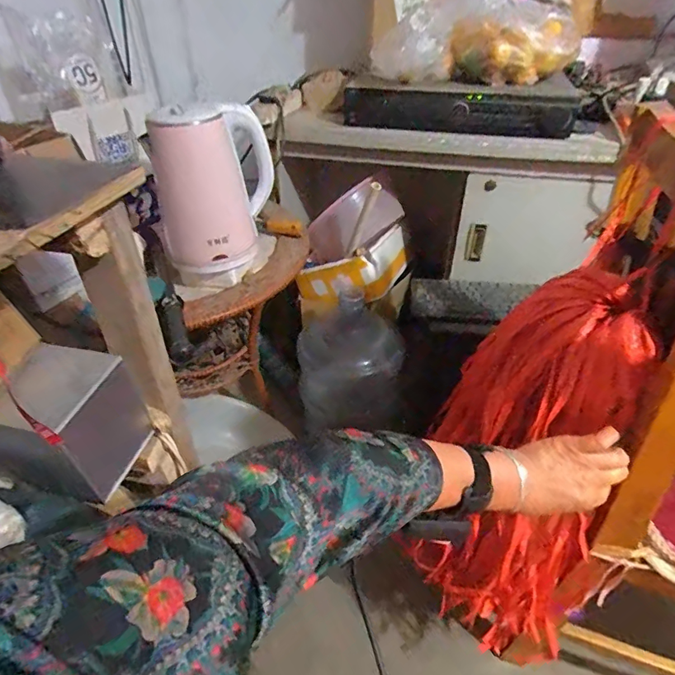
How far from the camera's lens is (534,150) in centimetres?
89.2

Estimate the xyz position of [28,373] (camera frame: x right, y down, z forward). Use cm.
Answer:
(-37.7, 4.4, 53.8)

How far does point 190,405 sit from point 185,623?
35.28 inches

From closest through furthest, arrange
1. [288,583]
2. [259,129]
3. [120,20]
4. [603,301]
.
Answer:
[288,583], [603,301], [259,129], [120,20]

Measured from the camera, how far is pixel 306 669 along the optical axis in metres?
0.785

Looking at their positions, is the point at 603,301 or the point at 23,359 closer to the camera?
the point at 603,301

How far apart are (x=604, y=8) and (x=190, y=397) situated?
1400mm

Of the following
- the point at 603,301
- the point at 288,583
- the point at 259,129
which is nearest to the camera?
the point at 288,583

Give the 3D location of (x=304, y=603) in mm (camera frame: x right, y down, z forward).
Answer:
(-63, 504, 840)

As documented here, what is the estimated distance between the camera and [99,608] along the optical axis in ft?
0.554

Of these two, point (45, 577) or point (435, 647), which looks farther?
point (435, 647)

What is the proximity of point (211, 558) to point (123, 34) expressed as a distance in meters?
1.337

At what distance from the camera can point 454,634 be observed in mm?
816

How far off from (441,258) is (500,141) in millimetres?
411

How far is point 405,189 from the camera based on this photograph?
1.192 meters

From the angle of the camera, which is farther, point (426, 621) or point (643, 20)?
point (643, 20)

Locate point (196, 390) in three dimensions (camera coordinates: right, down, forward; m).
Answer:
(-0.335, 0.126, 1.050)

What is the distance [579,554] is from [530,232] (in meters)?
0.678

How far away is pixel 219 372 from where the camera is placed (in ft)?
3.508

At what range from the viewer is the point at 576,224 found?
0.947 metres

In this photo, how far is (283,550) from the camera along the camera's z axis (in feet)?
0.838

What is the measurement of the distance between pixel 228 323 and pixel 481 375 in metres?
0.858

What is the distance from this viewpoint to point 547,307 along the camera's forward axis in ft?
1.547
